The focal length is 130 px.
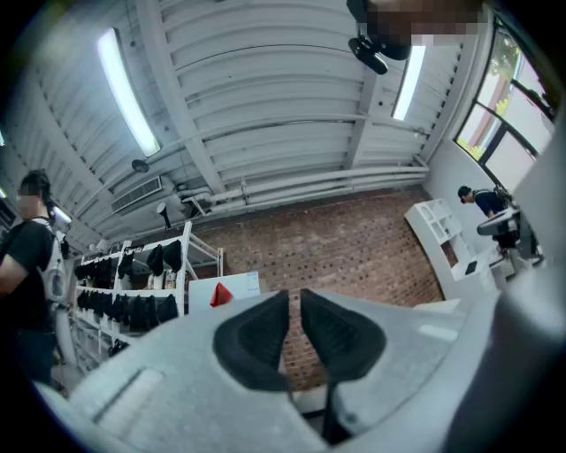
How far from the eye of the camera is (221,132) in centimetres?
112.7

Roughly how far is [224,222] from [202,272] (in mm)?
710

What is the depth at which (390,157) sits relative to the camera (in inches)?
72.29

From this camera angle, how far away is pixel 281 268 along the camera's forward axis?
4.551ft

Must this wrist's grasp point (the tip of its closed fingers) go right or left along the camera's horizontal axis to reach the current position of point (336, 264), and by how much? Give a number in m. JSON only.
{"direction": "right", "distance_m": 0.509}

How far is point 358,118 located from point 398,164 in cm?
110.7

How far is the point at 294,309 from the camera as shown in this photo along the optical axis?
1.17 meters

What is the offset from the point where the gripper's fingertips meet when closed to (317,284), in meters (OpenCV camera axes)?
(0.277, 0.575, 1.178)

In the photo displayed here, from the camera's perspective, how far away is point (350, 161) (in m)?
1.66

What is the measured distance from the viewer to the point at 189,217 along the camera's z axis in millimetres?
1579

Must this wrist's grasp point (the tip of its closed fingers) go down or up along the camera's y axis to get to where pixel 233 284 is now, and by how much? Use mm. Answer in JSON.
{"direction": "down", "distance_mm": 329}

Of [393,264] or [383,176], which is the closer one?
[393,264]

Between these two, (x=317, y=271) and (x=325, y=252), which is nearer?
(x=317, y=271)

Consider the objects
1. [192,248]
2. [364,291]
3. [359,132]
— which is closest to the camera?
[192,248]

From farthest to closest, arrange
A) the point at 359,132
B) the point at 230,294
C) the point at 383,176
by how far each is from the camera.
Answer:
the point at 383,176, the point at 359,132, the point at 230,294

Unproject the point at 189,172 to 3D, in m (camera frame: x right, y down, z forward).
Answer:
(-1.274, -0.648, 1.417)

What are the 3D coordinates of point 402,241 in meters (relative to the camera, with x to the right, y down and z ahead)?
(1.530, 0.239, 1.475)

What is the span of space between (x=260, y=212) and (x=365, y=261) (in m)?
1.45

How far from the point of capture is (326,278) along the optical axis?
51.83 inches

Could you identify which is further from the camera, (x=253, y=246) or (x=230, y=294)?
(x=253, y=246)

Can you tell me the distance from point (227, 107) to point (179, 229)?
1.73 meters

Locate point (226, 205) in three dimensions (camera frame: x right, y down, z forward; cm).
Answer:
(-76.4, -21.8, 153.8)

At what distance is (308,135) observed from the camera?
1.41 metres

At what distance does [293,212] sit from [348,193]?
0.93 meters

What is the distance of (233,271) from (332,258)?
3.621 ft

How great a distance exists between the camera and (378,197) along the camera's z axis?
187.1 cm

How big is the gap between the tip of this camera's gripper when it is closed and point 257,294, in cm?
75.2
